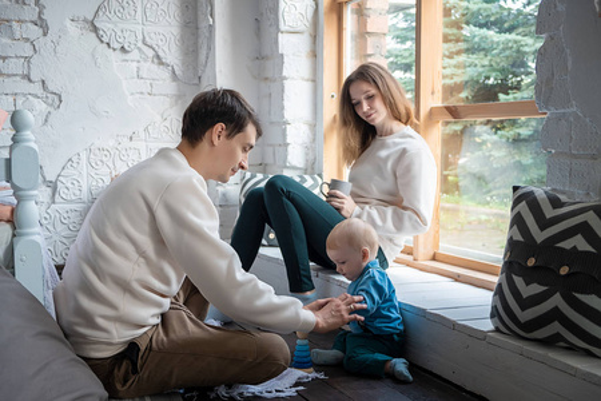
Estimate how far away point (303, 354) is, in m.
2.428
